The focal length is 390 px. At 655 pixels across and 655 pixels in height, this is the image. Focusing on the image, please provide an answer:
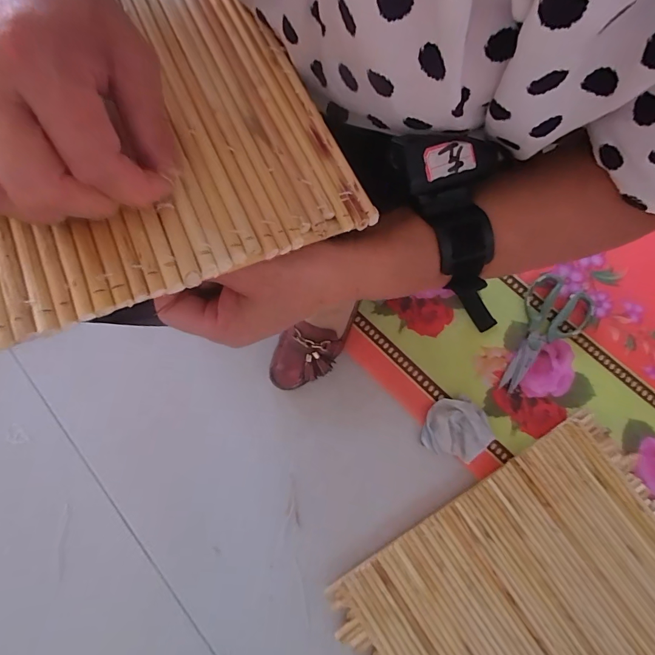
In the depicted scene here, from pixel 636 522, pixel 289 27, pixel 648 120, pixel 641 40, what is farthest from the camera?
pixel 636 522

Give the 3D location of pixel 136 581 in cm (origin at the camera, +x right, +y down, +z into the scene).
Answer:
(-26.5, 35.4, 59.5)

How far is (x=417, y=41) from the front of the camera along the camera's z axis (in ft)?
0.56

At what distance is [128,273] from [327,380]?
0.46m

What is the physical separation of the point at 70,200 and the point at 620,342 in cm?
72.4

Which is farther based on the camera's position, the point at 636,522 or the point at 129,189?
the point at 636,522

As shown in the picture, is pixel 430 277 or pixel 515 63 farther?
pixel 430 277

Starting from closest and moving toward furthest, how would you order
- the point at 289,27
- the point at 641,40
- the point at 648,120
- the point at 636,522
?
the point at 641,40
the point at 648,120
the point at 289,27
the point at 636,522

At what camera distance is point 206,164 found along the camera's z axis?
0.21 metres

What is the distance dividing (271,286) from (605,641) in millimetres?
677

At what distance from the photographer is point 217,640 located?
0.57 meters

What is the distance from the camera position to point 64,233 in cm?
18.4

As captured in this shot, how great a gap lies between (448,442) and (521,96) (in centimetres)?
49.9

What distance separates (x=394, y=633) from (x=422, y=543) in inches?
4.51

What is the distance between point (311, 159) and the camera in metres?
0.22

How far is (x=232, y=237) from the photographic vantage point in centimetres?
19.7

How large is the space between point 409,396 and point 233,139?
0.47m

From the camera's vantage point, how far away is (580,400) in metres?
0.58

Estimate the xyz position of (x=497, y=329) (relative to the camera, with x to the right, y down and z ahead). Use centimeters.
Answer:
(27.1, 0.2, 60.3)

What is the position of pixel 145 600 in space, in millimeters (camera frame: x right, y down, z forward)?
(-249, 377, 589)

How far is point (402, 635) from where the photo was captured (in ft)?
1.75

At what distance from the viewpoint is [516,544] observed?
0.55m

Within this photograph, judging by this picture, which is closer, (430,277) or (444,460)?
(430,277)
